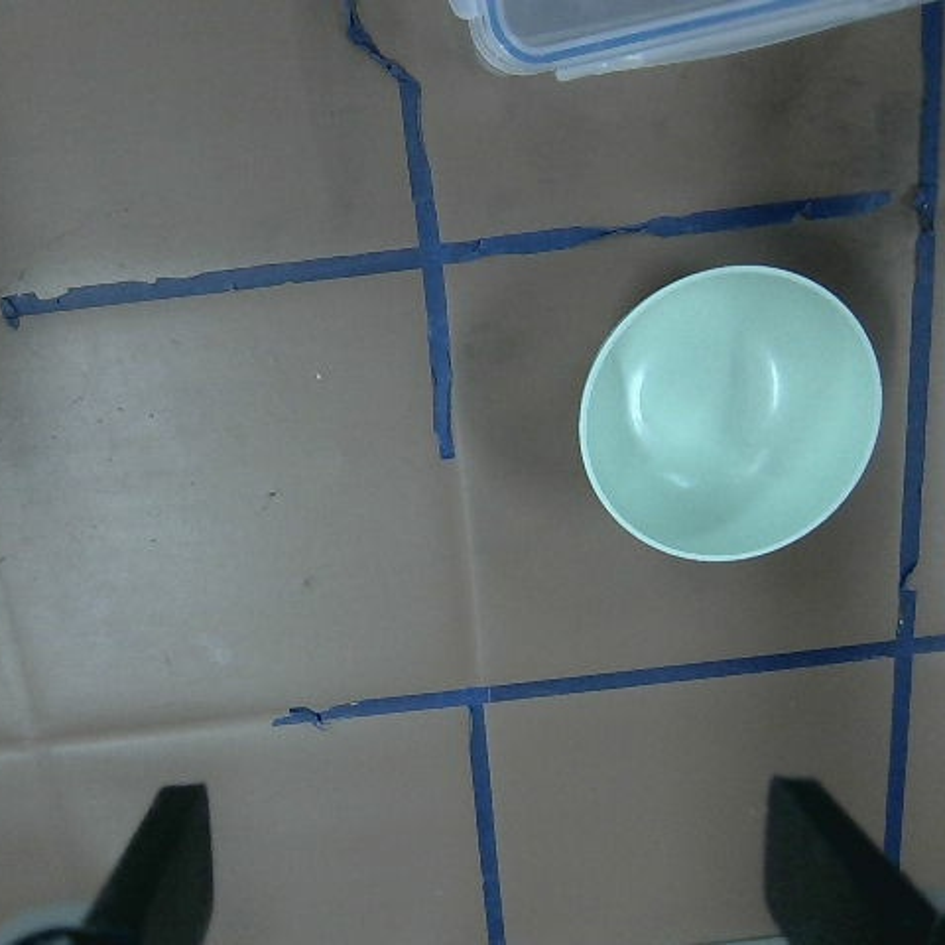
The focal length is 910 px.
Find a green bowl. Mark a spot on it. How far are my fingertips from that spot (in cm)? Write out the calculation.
Where the fingertips would meet: at (484, 808), depth ≈ 16.0 cm
Green bowl: at (729, 422), depth ≈ 45.6 cm
Forward = object depth − fingertip depth = 45.6 − 16.0 = 29.6 cm
Right of the fingertips ≈ 14.2 cm
Down from the fingertips ≈ -8.2 cm
Straight-line distance = √(forward² + right² + down²) = √(29.6² + 14.2² + (-8.2)²) = 33.8 cm
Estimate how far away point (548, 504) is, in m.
0.471
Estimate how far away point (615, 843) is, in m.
0.531
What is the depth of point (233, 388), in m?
0.449
